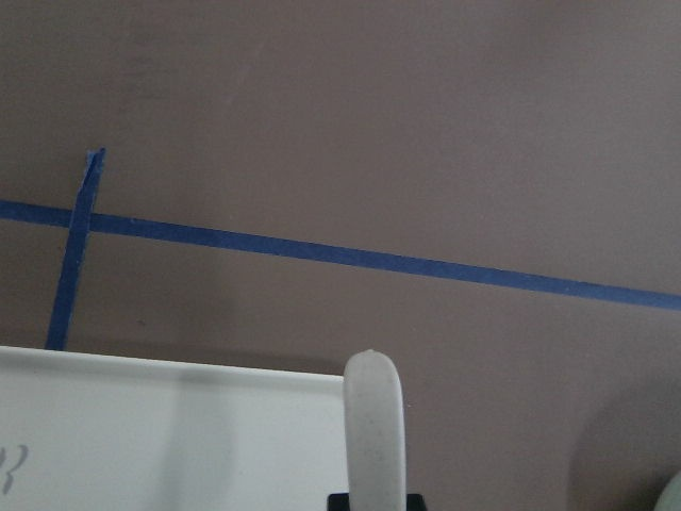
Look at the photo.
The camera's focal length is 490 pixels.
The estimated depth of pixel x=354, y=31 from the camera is 308 mm.
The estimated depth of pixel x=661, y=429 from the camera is 306 mm.
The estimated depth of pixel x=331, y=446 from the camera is 270 mm.
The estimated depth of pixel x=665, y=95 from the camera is 341 mm.
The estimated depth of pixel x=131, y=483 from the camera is 250 mm.
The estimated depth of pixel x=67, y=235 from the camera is 263 mm.
